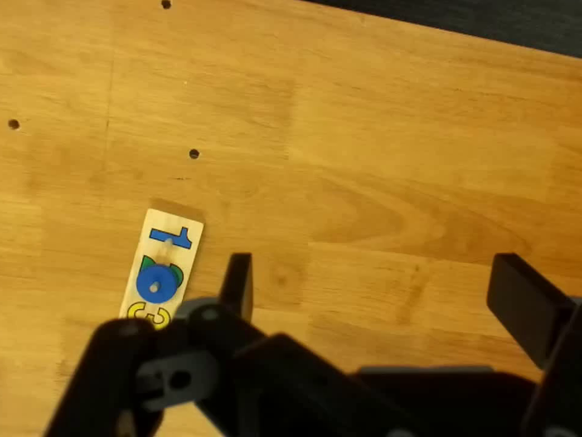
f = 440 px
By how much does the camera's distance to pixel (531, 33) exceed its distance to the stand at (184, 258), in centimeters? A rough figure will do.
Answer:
67
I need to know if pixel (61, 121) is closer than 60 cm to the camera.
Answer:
Yes.
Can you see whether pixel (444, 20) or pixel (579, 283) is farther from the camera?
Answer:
pixel (444, 20)
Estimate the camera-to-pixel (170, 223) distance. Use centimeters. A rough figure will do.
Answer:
42
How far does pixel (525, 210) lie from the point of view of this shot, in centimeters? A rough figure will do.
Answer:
45
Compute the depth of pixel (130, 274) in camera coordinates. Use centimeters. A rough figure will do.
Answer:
43
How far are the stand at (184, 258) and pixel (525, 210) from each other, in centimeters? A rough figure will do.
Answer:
34
